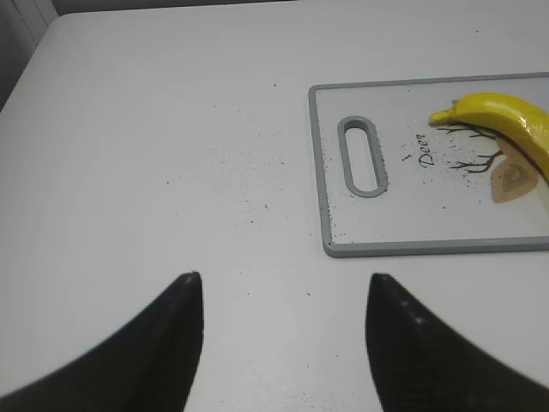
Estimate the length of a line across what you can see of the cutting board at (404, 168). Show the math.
Real span: about 19.9 cm
Edge pixels: (315, 173), (520, 162)
Span in pixels = sqrt((520 - 315)^2 + (173 - 162)^2) = 205 px
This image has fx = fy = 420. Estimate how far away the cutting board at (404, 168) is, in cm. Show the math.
Depth = focal length * real span / span in pixels = 420 * 19.9 / 205 = 40.8 cm
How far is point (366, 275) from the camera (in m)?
0.357
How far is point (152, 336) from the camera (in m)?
0.084
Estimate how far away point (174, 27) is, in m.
0.601
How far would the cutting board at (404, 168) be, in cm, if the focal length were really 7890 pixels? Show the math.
Depth = focal length * real span / span in pixels = 7890 * 19.9 / 205 = 765.9 cm
